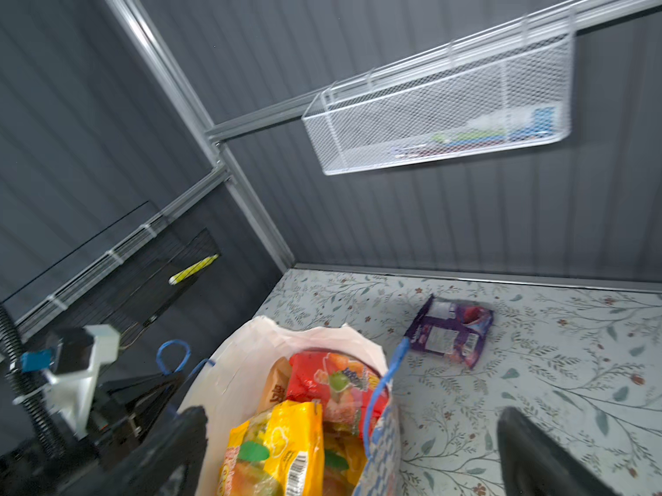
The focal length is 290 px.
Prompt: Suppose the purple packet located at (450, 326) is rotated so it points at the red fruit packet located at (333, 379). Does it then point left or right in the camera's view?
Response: left

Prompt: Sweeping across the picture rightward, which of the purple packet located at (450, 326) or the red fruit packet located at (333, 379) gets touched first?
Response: the red fruit packet

